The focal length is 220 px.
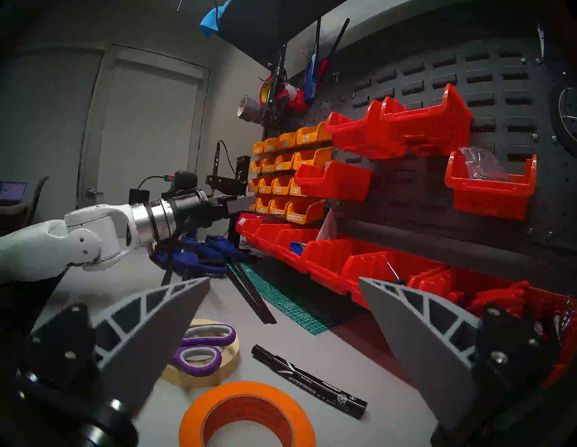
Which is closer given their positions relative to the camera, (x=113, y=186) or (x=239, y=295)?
(x=239, y=295)

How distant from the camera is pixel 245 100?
82.0cm

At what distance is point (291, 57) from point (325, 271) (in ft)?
3.528

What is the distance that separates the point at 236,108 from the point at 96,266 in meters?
1.620

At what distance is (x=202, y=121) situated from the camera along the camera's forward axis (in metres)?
2.243

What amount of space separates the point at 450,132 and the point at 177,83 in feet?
8.382

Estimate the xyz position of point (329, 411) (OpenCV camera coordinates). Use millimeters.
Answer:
(51, 216, 217)

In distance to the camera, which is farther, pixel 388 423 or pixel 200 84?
pixel 200 84

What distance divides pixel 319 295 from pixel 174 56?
8.686 feet

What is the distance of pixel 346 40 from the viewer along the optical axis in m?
0.743

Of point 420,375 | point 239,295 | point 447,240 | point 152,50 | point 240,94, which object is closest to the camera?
point 420,375

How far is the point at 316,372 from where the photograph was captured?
0.283m

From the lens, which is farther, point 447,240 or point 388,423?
point 447,240

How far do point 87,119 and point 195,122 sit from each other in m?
1.030

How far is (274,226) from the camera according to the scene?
0.611m

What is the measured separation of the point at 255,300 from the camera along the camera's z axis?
1.513 feet

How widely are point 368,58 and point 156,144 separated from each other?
2.137 m

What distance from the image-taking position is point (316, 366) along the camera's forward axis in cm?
29.5

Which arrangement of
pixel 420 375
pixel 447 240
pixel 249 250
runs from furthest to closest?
pixel 249 250
pixel 447 240
pixel 420 375

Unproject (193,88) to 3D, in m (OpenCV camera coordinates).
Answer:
(-0.955, -1.400, 2.140)

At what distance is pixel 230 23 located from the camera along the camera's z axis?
0.726m

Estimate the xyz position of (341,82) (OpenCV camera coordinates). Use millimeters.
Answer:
(169, -415, 611)

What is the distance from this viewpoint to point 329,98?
0.653 m
